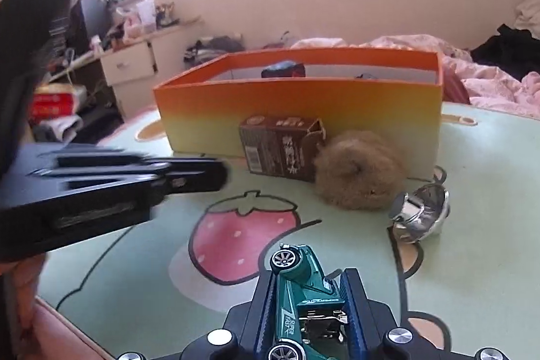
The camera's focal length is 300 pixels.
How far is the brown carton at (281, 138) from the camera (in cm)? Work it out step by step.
True size ~ 4.5 cm
Edges: (278, 176), (283, 116)
Size in pixels = sqrt((283 - 278)**2 + (176 - 116)**2) = 60 px
Distance = focal length * true size / size in pixels = 300 * 4.5 / 60 = 22.5 cm
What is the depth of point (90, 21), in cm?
127.3
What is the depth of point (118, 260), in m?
0.171
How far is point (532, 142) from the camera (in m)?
0.241
